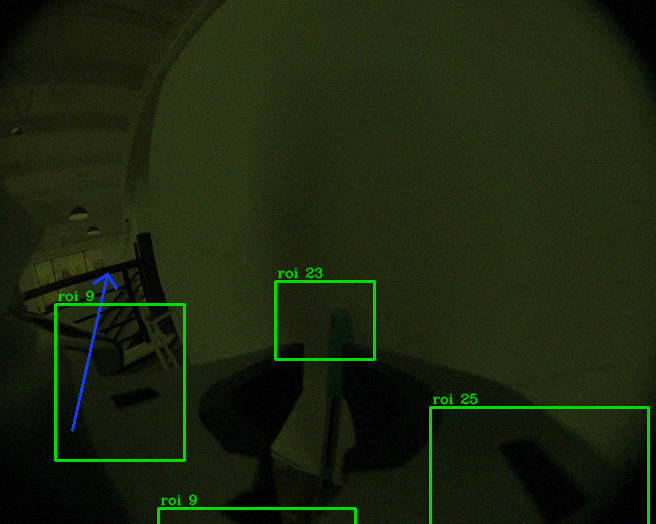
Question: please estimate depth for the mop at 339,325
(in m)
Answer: 0.17

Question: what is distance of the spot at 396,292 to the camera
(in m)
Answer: 0.15

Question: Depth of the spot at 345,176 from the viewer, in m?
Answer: 0.15

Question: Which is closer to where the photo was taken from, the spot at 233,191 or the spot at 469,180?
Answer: spot at 469,180

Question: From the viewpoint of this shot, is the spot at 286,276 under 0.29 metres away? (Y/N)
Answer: Y.

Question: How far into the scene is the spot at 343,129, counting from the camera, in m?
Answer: 0.14

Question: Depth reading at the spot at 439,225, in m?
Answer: 0.12

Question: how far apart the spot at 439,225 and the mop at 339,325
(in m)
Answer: 0.13

